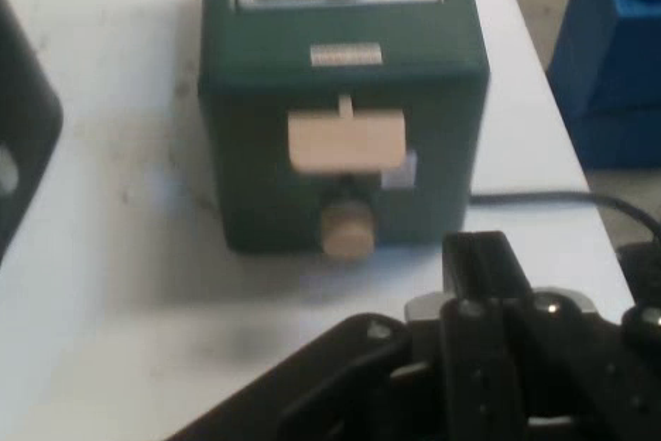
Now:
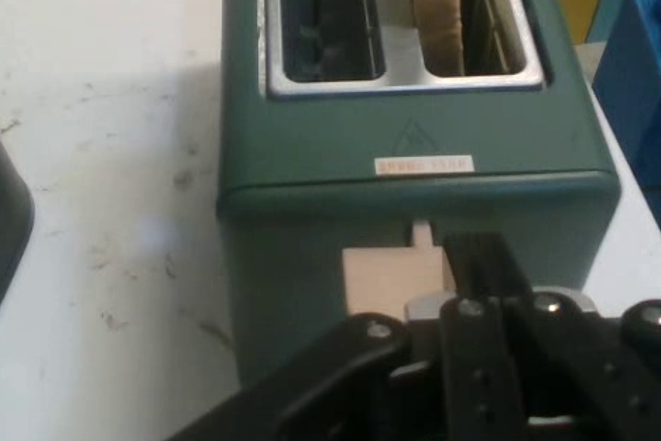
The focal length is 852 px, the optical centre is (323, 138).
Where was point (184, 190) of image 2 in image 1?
[182, 97]
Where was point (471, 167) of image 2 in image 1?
[380, 61]
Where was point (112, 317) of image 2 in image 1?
[127, 195]
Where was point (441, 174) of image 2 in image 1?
[359, 62]
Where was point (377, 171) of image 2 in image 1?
[313, 64]
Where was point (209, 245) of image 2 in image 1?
[203, 140]
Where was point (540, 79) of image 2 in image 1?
out of view
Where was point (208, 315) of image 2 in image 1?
[202, 193]
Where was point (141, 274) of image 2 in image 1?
[149, 163]
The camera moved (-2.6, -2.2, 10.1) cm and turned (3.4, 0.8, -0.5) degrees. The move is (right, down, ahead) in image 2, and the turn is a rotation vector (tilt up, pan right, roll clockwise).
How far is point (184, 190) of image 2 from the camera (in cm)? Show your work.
Same point in image 1: (182, 97)
Lens distortion: small
With the camera's turn undone = (182, 97) rotated by (-3.4, -0.8, 0.5) degrees = (170, 146)
Shift in y = 146 - 190 = -44 px
Pixels from centre = 146 - 138 = 8 px
Depth = (focal length * move down - pixels from centre * move ahead) / shift = (852 * (-2.2) - 8 * 10.1) / (-44) = (-1874.4 - 80.8) / (-44) = -1955.2 / (-44) = 44.4 cm
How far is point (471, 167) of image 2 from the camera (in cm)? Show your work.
Same point in image 1: (380, 61)
Lens distortion: small
With the camera's turn undone = (380, 61) rotated by (-3.4, -0.8, 0.5) degrees = (368, 112)
Shift in x = 368 - 471 = -103 px
Pixels from centre = 368 - 323 = 45 px
Depth = (focal length * move right - pixels from centre * move ahead) / shift = (852 * (-2.6) - 45 * 10.1) / (-103) = (-2215.2 - 454.5) / (-103) = -2669.7 / (-103) = 25.9 cm
